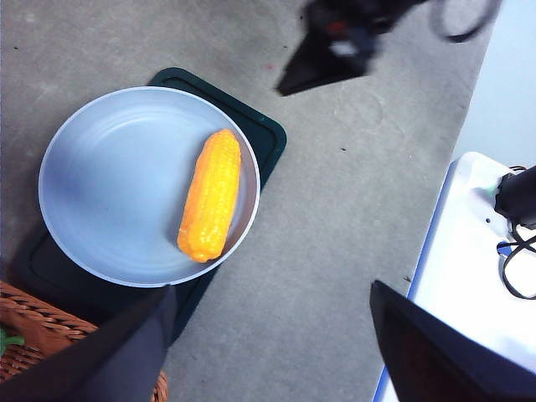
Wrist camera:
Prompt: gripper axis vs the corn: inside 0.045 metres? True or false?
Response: False

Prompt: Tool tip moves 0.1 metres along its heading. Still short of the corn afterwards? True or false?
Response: True

